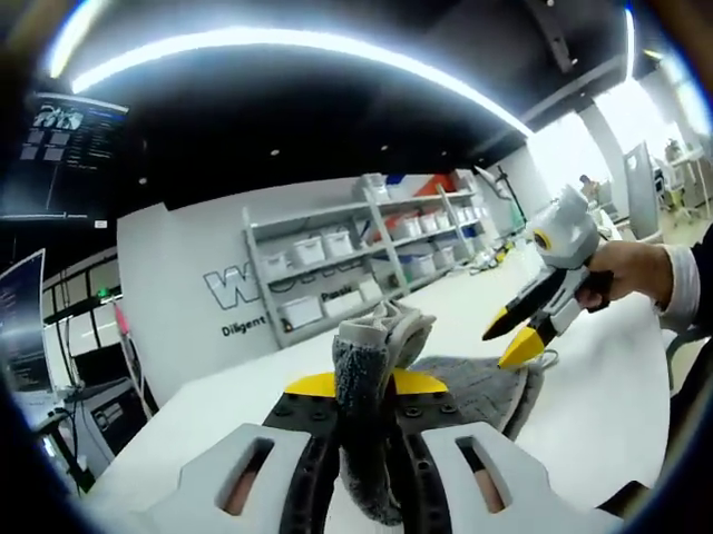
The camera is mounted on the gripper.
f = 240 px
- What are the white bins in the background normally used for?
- They are normally used for storing and organising small items.
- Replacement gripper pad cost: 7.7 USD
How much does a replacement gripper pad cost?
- 7.7 USD
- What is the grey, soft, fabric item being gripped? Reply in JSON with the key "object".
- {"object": "towel"}
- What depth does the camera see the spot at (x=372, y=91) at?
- 2.17 m
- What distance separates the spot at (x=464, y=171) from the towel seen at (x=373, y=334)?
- 5.96 m
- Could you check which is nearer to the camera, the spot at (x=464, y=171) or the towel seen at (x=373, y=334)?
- the towel seen at (x=373, y=334)
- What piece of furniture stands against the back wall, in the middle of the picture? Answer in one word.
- Shelves
